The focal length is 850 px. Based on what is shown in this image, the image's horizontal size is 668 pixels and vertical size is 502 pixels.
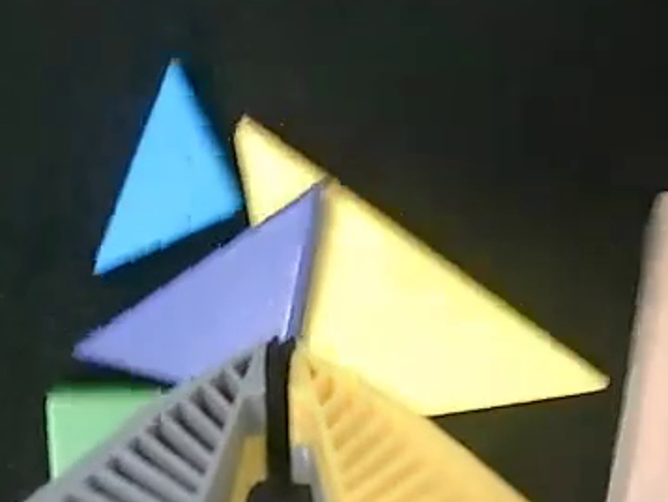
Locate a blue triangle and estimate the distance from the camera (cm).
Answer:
[176,171], 17.8 cm

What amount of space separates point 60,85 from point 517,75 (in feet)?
0.317

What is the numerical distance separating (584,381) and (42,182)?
0.124 meters

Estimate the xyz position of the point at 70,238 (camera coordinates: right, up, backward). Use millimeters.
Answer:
(-57, 3, -184)

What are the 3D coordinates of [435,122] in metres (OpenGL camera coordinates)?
(0.021, 0.027, -0.179)

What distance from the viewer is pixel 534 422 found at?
184 mm

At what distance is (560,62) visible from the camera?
0.581 feet

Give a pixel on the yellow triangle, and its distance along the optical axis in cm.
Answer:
(388,304), 18.0 cm

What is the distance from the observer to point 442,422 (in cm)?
18.5

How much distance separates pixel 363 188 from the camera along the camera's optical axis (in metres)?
0.181

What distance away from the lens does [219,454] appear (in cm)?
10.1

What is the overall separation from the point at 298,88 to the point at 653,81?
0.243ft

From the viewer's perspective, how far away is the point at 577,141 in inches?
7.03

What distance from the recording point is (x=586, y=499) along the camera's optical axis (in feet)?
0.612

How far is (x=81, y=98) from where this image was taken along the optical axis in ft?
0.593

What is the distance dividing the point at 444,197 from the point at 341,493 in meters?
0.094
